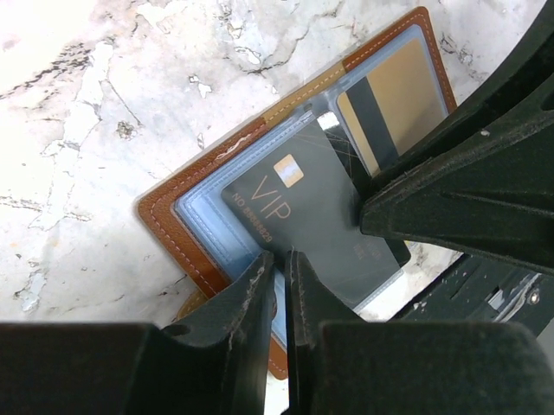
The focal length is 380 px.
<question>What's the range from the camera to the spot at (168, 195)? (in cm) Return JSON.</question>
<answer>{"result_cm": 13.5}</answer>
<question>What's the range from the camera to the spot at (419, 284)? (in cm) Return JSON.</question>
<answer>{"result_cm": 21.3}</answer>
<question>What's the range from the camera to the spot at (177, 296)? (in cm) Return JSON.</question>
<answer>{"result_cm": 14.4}</answer>
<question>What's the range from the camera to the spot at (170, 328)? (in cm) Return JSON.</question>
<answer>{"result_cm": 7.6}</answer>
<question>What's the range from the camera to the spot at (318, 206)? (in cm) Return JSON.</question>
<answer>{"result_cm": 15.8}</answer>
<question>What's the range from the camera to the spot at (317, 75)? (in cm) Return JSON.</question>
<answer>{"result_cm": 15.7}</answer>
